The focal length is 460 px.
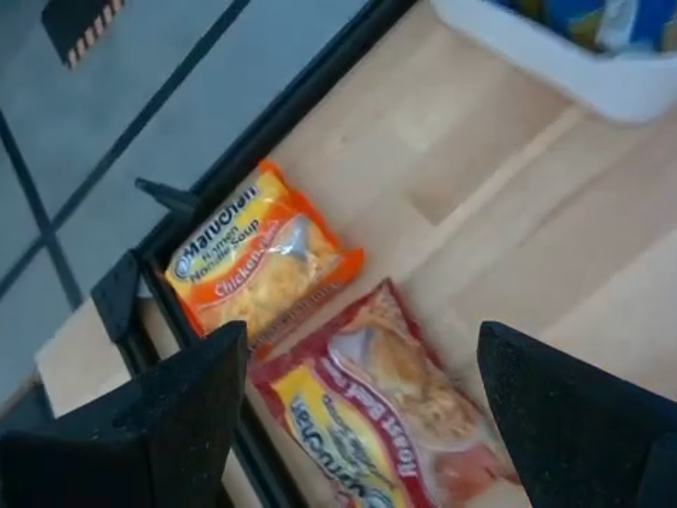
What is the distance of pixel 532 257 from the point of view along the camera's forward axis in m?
0.287

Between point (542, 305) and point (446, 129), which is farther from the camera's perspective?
point (446, 129)

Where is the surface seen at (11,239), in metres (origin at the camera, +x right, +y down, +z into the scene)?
(-1.153, -0.052, 1.550)

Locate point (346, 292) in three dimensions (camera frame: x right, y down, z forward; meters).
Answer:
(0.005, 0.027, 0.322)

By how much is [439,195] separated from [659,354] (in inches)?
6.11

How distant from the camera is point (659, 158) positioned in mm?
274

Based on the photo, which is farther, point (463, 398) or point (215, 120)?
point (215, 120)

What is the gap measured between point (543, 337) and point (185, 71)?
142.3 centimetres

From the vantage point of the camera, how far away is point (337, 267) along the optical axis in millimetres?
301

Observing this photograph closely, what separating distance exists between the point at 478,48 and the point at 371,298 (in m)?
0.197

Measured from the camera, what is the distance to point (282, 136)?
36.6 cm

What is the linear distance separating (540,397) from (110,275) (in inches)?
14.44

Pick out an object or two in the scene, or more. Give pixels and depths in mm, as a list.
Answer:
- orange packet [263,261]: 314 mm
- red packet [378,388]: 260 mm

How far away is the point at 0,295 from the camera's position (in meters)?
1.510

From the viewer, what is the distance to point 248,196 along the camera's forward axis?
0.335m

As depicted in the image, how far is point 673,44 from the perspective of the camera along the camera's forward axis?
24.5 centimetres

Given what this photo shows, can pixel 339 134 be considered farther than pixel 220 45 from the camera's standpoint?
No

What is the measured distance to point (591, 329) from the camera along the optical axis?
26.7 centimetres
